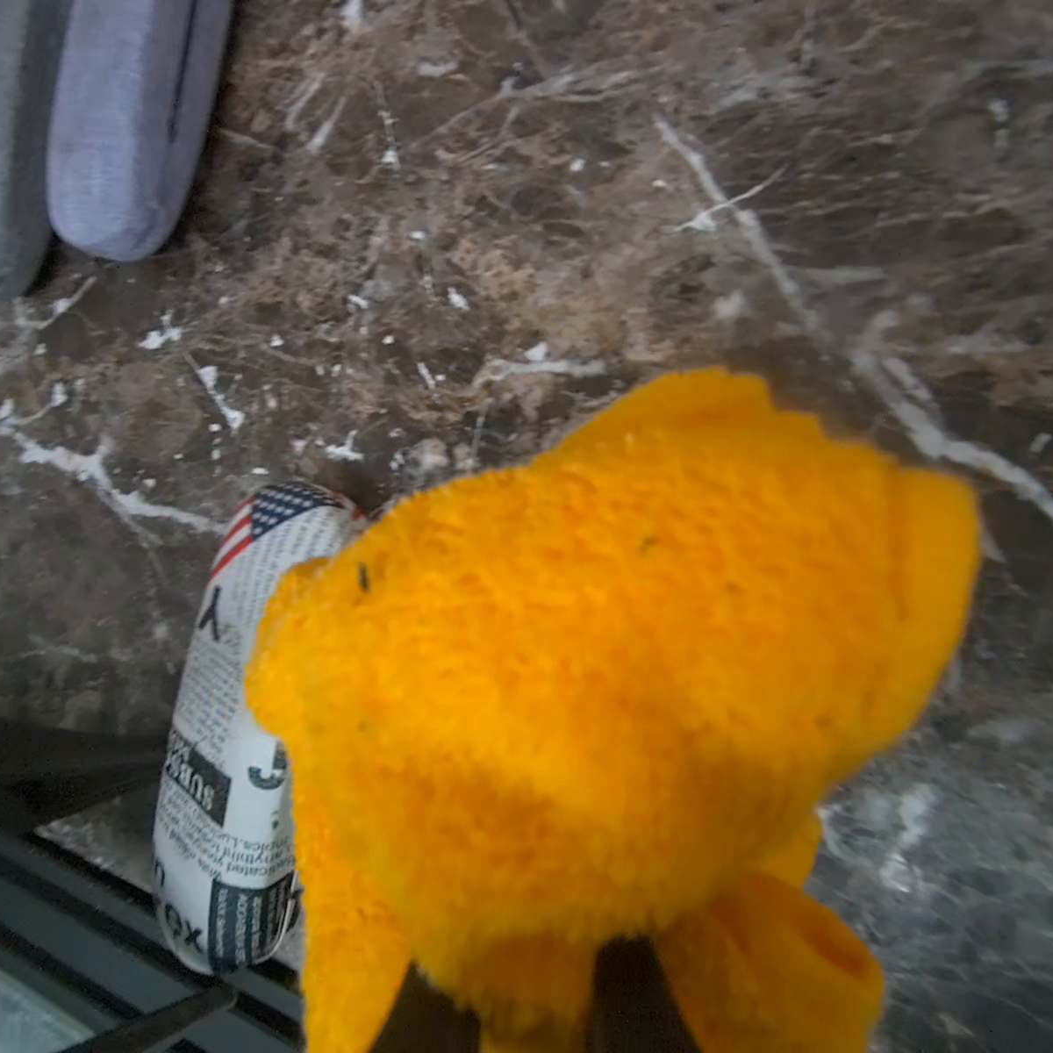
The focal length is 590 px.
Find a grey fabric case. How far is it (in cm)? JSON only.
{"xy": [142, 49], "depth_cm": 21.3}
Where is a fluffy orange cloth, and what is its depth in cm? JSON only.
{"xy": [575, 685], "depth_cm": 6.5}
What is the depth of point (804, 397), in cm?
17.1
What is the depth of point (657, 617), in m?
0.07
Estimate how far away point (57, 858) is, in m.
0.27
